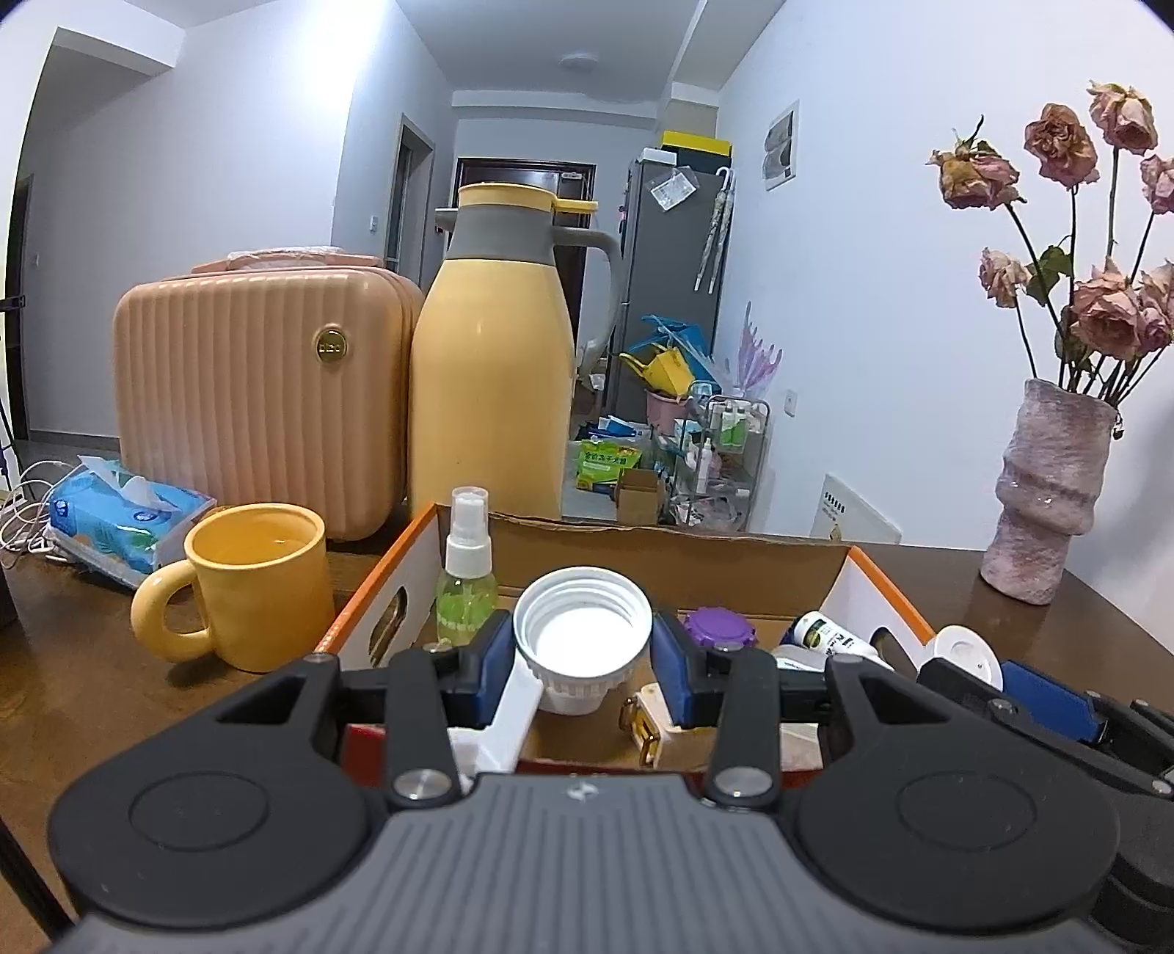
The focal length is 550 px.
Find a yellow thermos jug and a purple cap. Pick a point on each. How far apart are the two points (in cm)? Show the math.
Yellow thermos jug: at (492, 381), depth ≈ 40.3 cm
Purple cap: at (717, 627), depth ≈ 36.2 cm
Gap across the image ≈ 23.8 cm
Depth gap = 40.3 − 36.2 = 4.1 cm
Straight-line distance = √(gap across the image² + depth gap²) = √(23.8² + 4.1²) = 24.2 cm
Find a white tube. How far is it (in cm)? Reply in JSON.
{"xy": [833, 635], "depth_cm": 31.9}
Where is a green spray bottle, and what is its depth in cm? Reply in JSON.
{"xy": [464, 587], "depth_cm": 25.8}
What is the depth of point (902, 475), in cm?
110.0
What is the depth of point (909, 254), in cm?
106.0
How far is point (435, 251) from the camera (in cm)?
393.3
